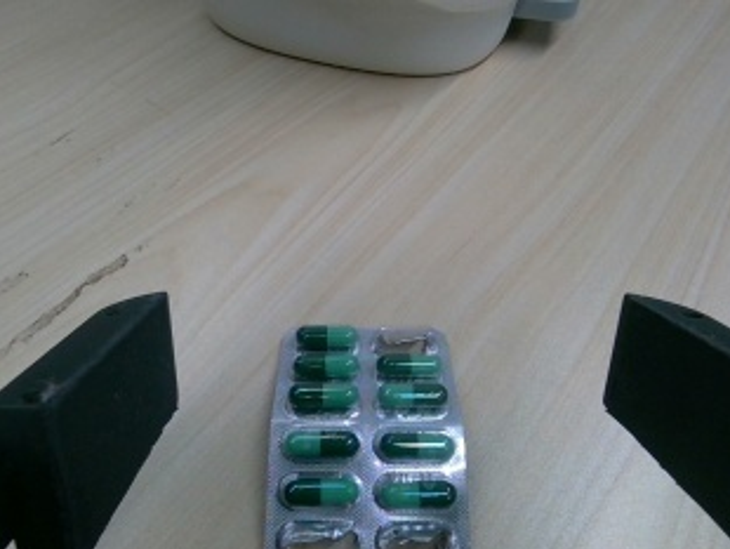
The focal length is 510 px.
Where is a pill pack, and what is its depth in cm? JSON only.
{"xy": [368, 453], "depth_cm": 15.4}
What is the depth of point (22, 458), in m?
0.06
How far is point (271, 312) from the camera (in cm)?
19.2
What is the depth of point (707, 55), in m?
0.29
